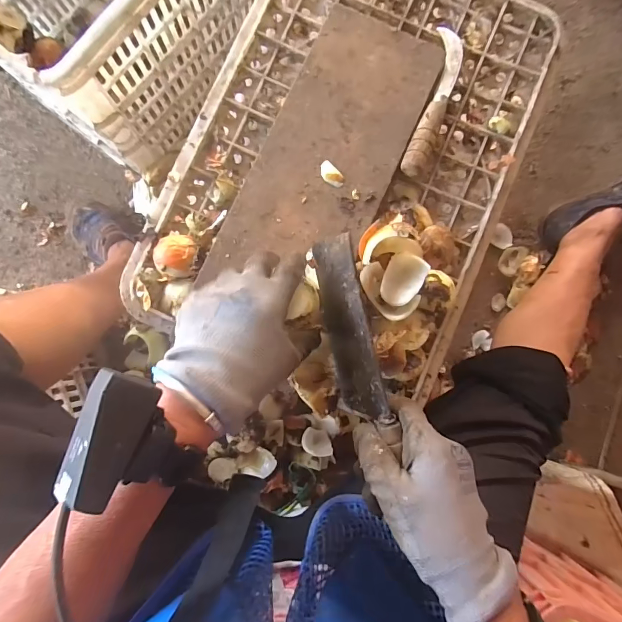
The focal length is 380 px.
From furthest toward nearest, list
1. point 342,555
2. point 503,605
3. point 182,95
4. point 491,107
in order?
point 182,95 → point 491,107 → point 342,555 → point 503,605

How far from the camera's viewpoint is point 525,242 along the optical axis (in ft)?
2.284

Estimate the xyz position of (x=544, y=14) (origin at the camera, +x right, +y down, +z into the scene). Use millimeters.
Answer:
(260, -331, 419)

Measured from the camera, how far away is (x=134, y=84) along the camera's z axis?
50.0cm

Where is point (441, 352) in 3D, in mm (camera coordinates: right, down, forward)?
(136, 43, 392)

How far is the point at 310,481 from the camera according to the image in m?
0.590

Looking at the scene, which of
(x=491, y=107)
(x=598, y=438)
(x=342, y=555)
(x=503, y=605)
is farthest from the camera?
(x=598, y=438)

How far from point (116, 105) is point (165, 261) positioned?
0.897ft

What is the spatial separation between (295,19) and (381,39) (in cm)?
10.1

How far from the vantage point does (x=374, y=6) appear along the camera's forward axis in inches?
16.56

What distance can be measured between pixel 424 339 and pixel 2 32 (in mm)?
776

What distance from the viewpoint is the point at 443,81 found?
41.1 centimetres

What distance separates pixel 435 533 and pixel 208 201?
356 millimetres

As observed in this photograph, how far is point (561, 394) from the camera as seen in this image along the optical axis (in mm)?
443

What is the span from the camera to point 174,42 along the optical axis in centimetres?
50.8

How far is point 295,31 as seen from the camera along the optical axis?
41.8 centimetres

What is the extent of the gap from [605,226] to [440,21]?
16.43 inches

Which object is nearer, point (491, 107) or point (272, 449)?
point (491, 107)

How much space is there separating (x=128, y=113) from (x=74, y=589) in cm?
55.7

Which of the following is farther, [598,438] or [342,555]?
[598,438]

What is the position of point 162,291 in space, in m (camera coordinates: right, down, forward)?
(-0.154, -0.020, 0.391)

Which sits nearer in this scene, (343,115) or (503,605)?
(503,605)

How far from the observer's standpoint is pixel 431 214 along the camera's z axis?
394 millimetres
